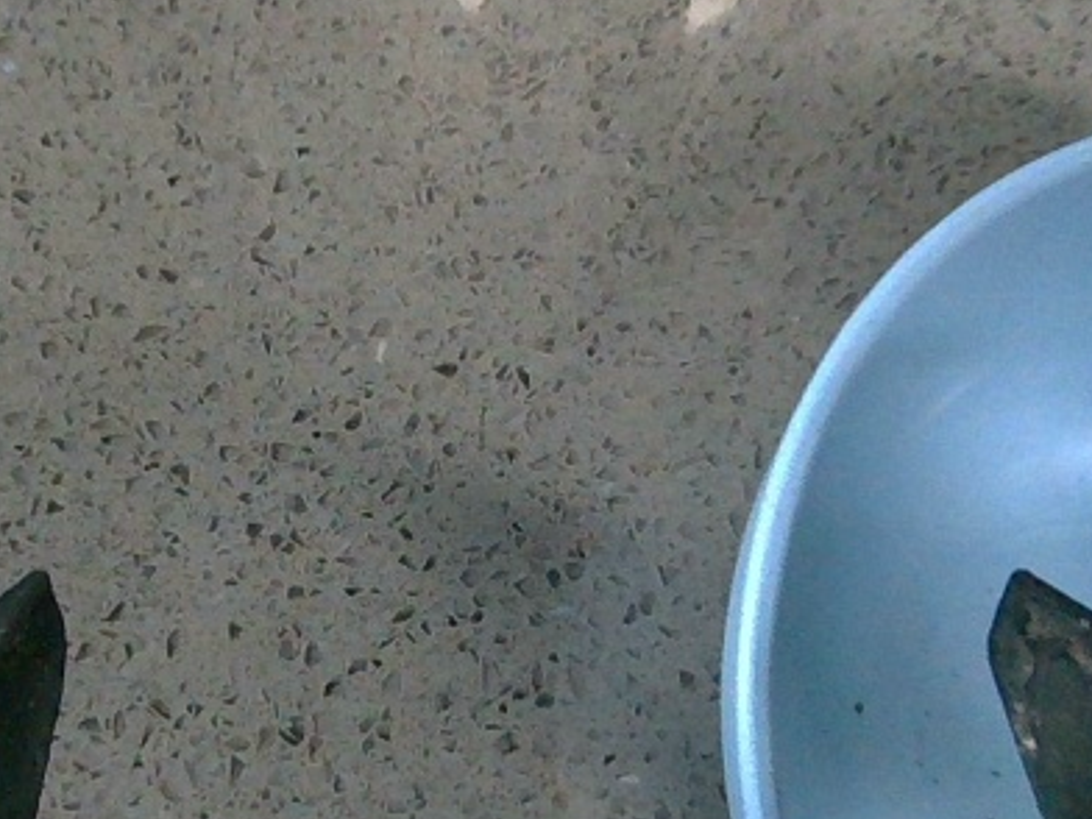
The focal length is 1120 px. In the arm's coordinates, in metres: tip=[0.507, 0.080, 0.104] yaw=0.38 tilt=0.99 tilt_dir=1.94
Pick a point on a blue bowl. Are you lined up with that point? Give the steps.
Blue bowl: pixel (1059, 396)
Spot straight below the gripper: (462, 717)
Gap right in the image ≈ 0.082 m
Gap up in the image ≈ 0.041 m
Image right, in the arm's axes = (cos(yaw), sin(yaw)) = (cos(0.38), sin(0.38)) = (0.929, 0.371)
Image up, in the arm's axes = (-sin(yaw), cos(yaw)) = (-0.371, 0.929)
Move = gap right × image right + gap up × image up = 0.082 × (0.929, 0.371) + 0.041 × (-0.371, 0.929) = (0.061, 0.069) m
Target = tip + move = (0.507, 0.080) + (0.061, 0.069) = (0.568, 0.149) m
Distance to move = √(0.061² + 0.069²) = 0.092 m
Lined up (within 0.02 m)? 0.092 ≥ 0.02, so no
